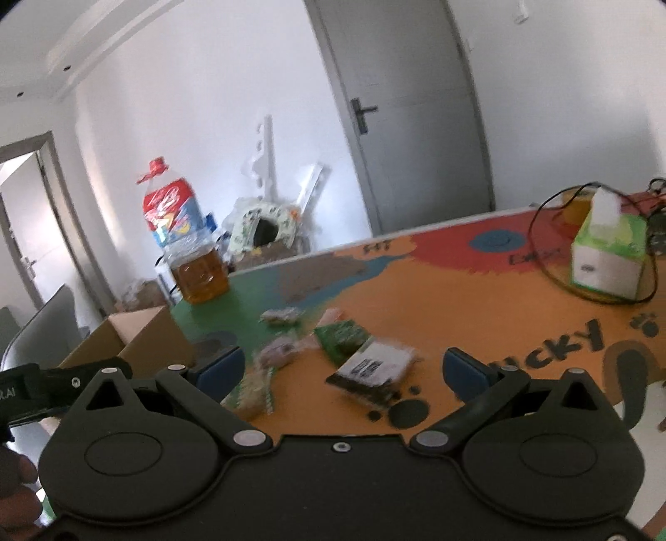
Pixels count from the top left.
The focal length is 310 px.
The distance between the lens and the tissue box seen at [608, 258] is 24.7 cm.
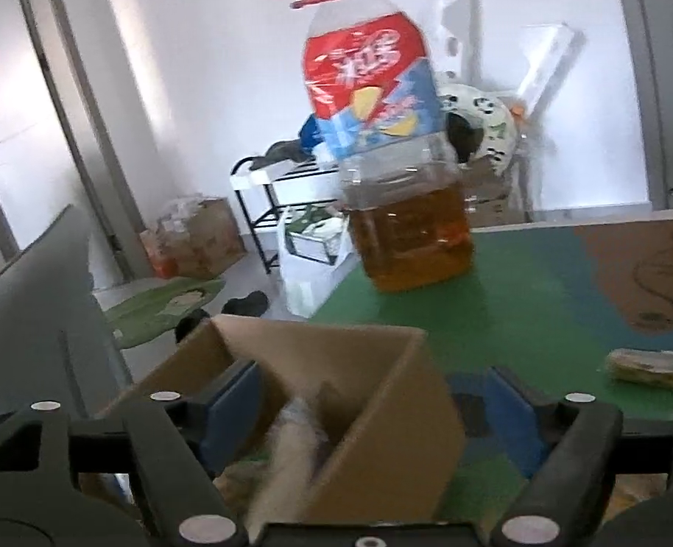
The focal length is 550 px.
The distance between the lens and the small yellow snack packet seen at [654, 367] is 28.9 cm.
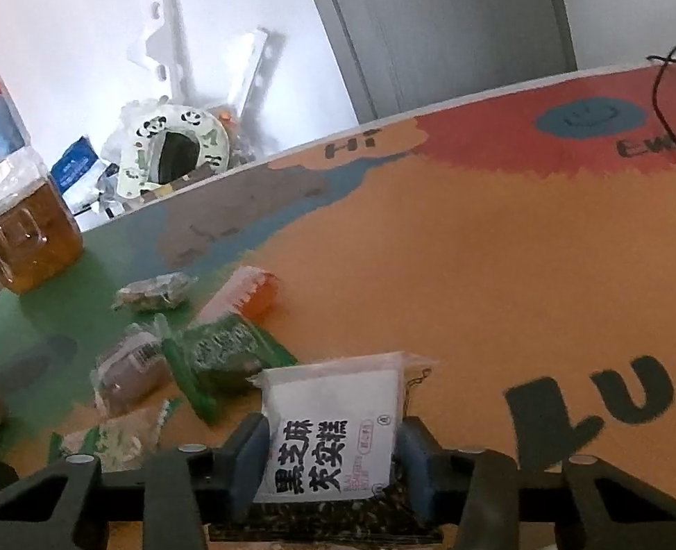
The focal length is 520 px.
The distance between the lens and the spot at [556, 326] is 20.8 cm.
